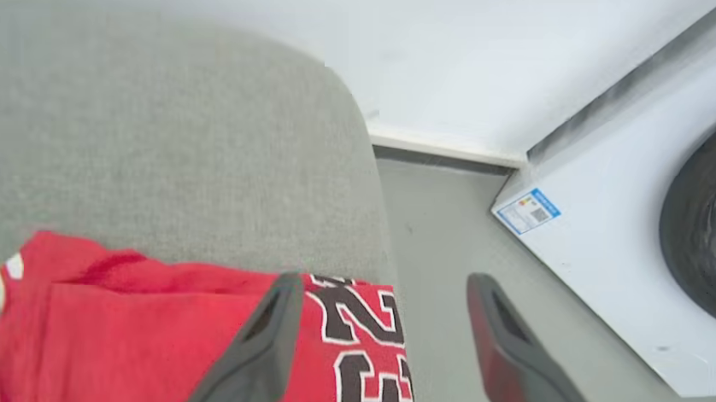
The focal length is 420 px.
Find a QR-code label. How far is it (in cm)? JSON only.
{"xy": [529, 212], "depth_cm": 72.7}
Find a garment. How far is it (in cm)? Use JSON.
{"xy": [119, 323], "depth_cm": 17.6}
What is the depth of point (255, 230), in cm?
25.6
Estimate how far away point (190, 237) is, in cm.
23.5
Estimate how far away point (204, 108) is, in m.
0.271
